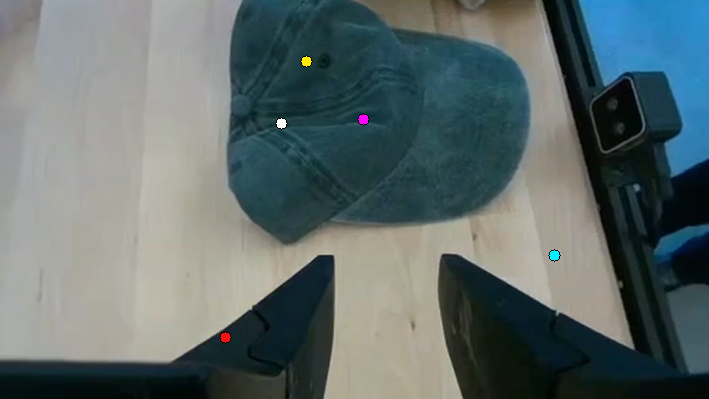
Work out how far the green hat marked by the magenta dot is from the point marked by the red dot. 23.6 centimetres.
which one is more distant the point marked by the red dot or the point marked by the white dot The point marked by the white dot.
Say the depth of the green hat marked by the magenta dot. 29.0 centimetres.
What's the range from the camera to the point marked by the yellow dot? 31.6 centimetres.
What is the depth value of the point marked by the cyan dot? 32.2 centimetres.
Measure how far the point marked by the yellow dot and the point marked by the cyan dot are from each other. 22.3 centimetres.
